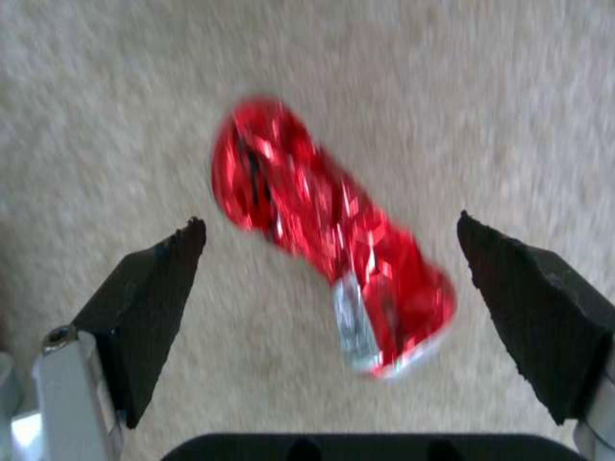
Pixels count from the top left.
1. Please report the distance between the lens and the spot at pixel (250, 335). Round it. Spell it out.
eighteen centimetres
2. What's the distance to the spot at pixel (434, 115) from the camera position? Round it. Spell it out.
eighteen centimetres
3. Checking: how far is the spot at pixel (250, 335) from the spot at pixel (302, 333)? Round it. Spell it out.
three centimetres
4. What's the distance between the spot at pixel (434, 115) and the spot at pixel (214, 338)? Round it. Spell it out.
sixteen centimetres
